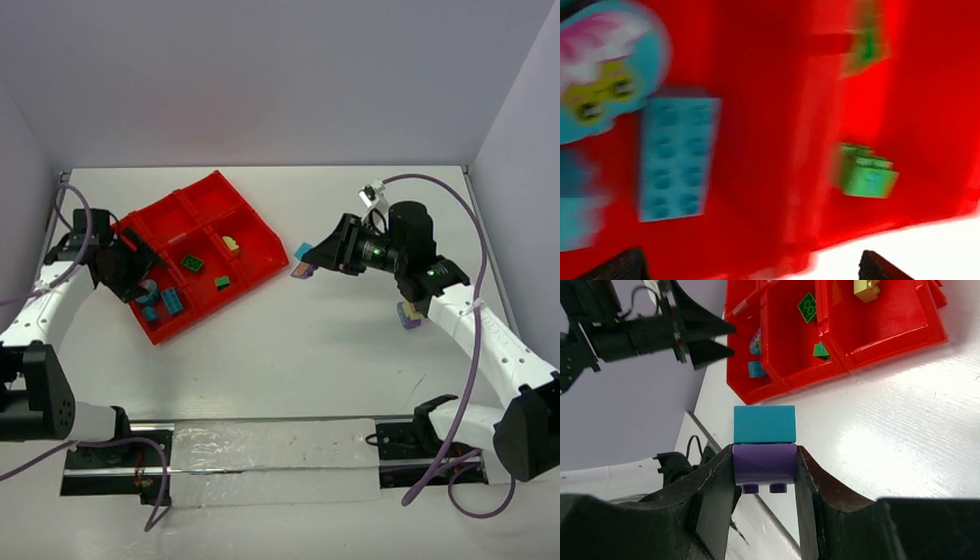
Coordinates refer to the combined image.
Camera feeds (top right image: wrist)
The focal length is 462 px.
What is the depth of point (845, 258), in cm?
37.7
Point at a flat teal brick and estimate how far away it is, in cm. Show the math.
Position in the image: (676, 157)
Edge pixels: (638, 157), (710, 159)
Size in pixels = sqrt((710 - 638)**2 + (159 - 157)**2) = 72 px
Real size ~ 3.5 cm
Depth = focal length * real size / size in pixels = 462 * 3.5 / 72 = 22.5 cm
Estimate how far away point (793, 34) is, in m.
0.161
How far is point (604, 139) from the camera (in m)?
0.215
